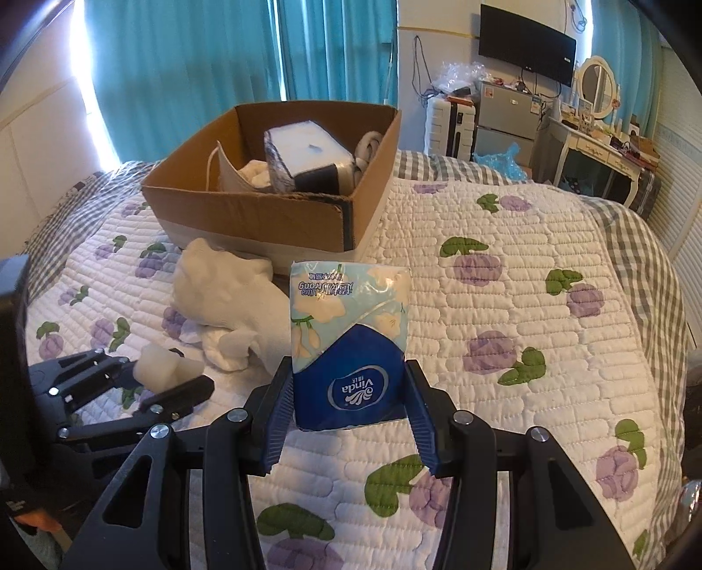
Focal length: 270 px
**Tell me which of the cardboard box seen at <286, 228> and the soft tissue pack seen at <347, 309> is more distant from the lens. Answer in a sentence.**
Between the cardboard box seen at <286, 228> and the soft tissue pack seen at <347, 309>, the one lying at greater depth is the cardboard box.

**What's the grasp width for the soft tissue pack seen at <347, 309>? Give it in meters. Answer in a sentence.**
Edge to edge, the soft tissue pack seen at <347, 309> spans 0.045 meters.

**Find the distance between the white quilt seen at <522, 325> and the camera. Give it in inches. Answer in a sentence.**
The white quilt seen at <522, 325> has a depth from the camera of 7.6 inches.

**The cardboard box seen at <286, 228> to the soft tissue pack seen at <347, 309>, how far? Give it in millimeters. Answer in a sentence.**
The Euclidean distance from the cardboard box seen at <286, 228> to the soft tissue pack seen at <347, 309> measures 104 millimeters.

